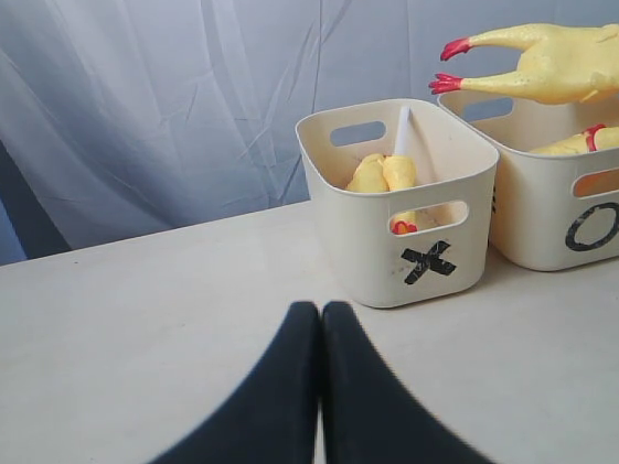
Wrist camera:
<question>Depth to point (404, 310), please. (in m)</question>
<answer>Around 0.569m.</answer>
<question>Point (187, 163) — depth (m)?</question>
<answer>Around 0.911m.</answer>
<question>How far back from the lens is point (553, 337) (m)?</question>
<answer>Around 0.516m.</answer>
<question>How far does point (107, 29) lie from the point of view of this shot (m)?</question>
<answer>Around 0.774m.</answer>
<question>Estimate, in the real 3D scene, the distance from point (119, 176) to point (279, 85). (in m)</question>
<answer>Around 0.341m.</answer>
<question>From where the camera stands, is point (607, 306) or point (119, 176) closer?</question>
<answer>Point (607, 306).</answer>
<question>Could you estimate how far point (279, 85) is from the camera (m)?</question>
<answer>Around 0.838m.</answer>
